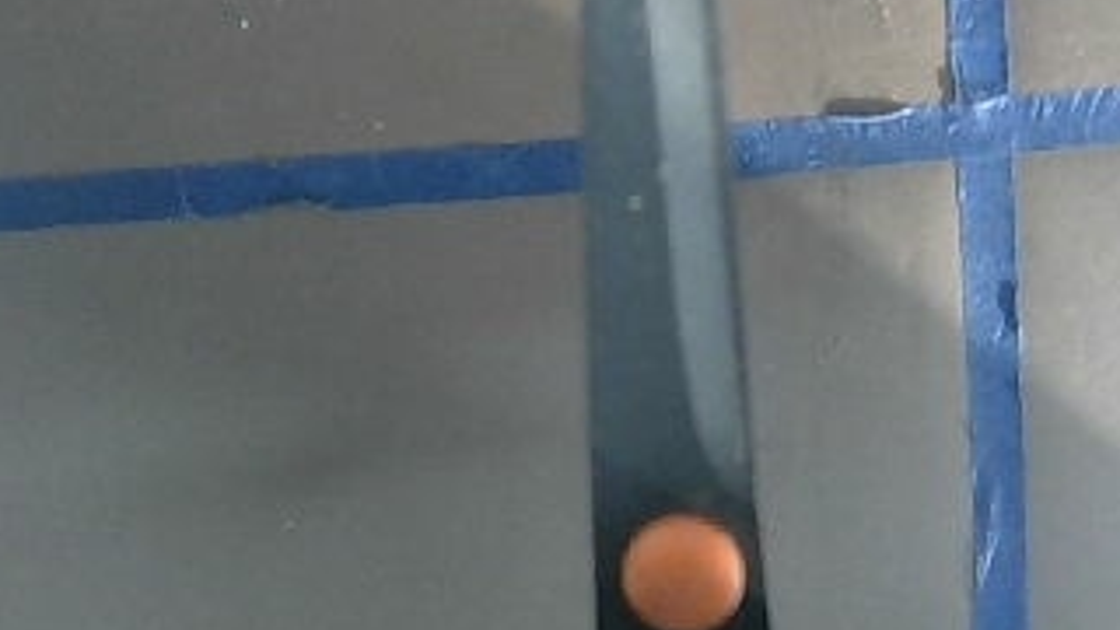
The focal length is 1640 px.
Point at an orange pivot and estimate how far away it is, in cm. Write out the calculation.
Position in the image: (680, 565)
Edges: (621, 577), (747, 577)
Span in pixels = 747 - 621 = 126 px
Actual span ≈ 1.1 cm
Distance from the camera = focal length · actual span / span in pixels = 1640 · 1.1 / 126 = 14.3 cm
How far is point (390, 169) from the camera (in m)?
0.299
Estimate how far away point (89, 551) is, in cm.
31.5
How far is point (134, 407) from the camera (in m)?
0.309
